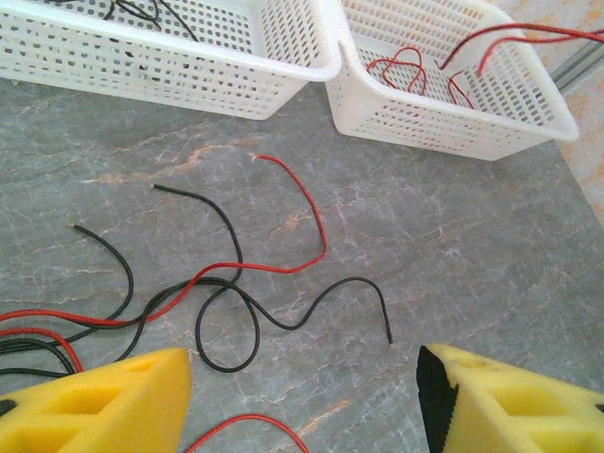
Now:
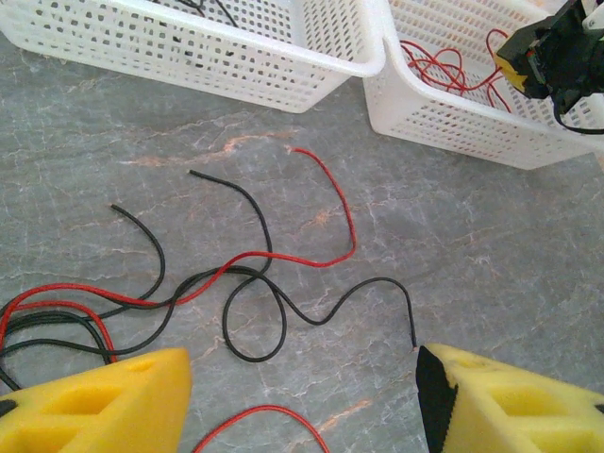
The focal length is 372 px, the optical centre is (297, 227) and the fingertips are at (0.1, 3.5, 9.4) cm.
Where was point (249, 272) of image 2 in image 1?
[220, 282]
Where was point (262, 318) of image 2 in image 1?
[236, 327]
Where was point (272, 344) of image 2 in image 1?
[247, 353]
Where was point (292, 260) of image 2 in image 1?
[261, 268]
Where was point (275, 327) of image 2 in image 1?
[249, 336]
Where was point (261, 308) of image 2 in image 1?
[235, 317]
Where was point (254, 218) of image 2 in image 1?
[222, 228]
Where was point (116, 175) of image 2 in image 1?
[77, 194]
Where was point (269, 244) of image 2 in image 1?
[239, 253]
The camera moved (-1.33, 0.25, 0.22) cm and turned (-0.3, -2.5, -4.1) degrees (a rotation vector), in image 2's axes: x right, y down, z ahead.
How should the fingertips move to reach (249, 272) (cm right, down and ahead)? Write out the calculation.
Match in image 1: (220, 282)
Lens distortion: small
Corrected for the turn = (220, 282) rotated by (0.3, 2.5, 4.1) degrees = (233, 275)
Parallax in x = 233 − 249 = -16 px
Pixels from centre = 233 − 297 = -64 px
Depth = (focal length × move right − pixels from centre × move ahead) ÷ parallax = (372 × (-1.33) − (-64) × 0.22) ÷ (-16) = (-494.76 − (-14.08)) ÷ (-16) = -480.68 ÷ (-16) = 30.0 cm
Right of the camera = (x − centre x) × depth ÷ focal length = (249 − 297) × 30.0 ÷ 372 = -3.9 cm
Down from the camera = (y − centre y) × depth ÷ focal length = (272 − 227) × 30.0 ÷ 372 = 3.6 cm
From the fingertips = (right, down, depth) − fingertips = (-3.9, 3.6, 30.0) − (0.1, 3.5, 9.4) = (-4.0, 0.1, 20.6) cm
Is that point where the fingertips would close? no
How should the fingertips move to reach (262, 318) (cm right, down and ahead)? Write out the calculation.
Match in image 1: (236, 327)
Lens distortion: small
Corrected for the turn = (236, 327) rotated by (0.3, 2.5, 4.1) degrees = (246, 320)
Parallax in x = 246 − 262 = -16 px
Pixels from centre = 246 − 297 = -51 px
Depth = (focal length × move right − pixels from centre × move ahead) ÷ parallax = (372 × (-1.33) − (-51) × 0.22) ÷ (-16) = (-494.76 − (-11.22)) ÷ (-16) = -483.54 ÷ (-16) = 30.2 cm
Right of the camera = (x − centre x) × depth ÷ focal length = (262 − 297) × 30.2 ÷ 372 = -2.8 cm
Down from the camera = (y − centre y) × depth ÷ focal length = (318 − 227) × 30.2 ÷ 372 = 7.4 cm
From the fingertips = (right, down, depth) − fingertips = (-2.8, 7.4, 30.2) − (0.1, 3.5, 9.4) = (-2.9, 3.9, 20.8) cm
Is that point where the fingertips would close? no
